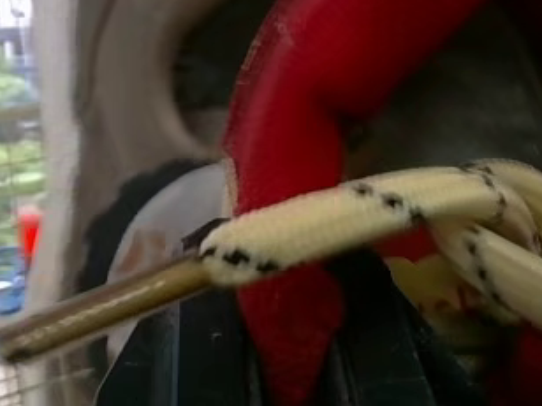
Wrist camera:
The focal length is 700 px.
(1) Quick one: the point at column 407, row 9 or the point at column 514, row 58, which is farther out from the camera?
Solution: point at column 514, row 58
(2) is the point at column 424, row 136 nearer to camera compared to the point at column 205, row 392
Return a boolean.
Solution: false
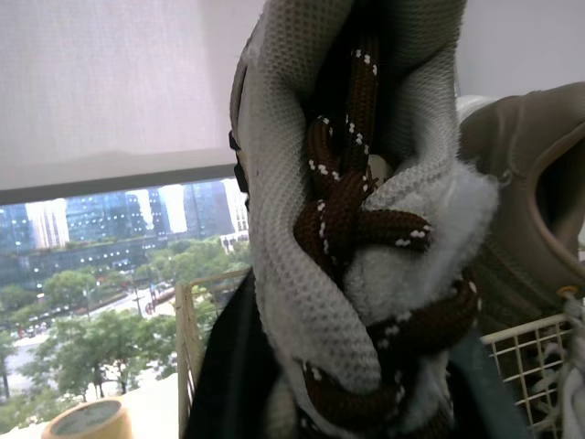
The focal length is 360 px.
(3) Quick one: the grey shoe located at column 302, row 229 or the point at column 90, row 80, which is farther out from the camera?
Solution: point at column 90, row 80
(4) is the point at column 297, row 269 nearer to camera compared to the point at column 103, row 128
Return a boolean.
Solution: true
